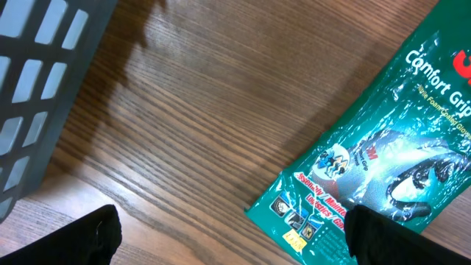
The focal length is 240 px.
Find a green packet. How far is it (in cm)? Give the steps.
Pixel: (386, 163)
Edge pixels: (354, 104), (454, 197)
Apparent span = sqrt((454 - 354)^2 + (197 - 104)^2) = 137 px
Real span: about 12.1 cm
Depth = focal length * real span / apparent span = 240 * 12.1 / 137 = 21.2 cm
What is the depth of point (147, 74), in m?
0.21
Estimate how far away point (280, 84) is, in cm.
20.7
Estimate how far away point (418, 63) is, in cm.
18.6
